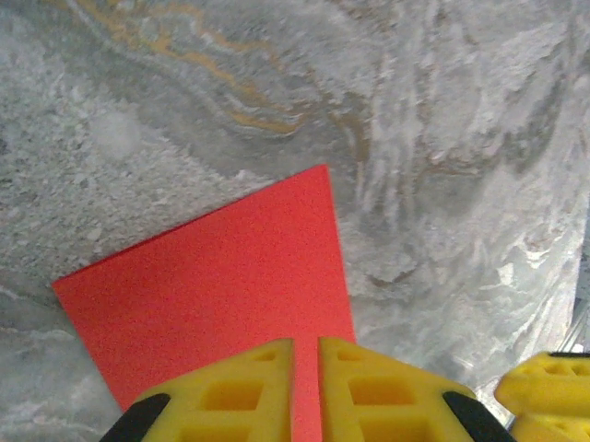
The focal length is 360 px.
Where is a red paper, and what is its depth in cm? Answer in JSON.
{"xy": [249, 275], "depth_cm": 13.1}
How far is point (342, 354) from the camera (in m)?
0.08
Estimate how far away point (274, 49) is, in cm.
12.0
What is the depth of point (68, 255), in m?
0.09
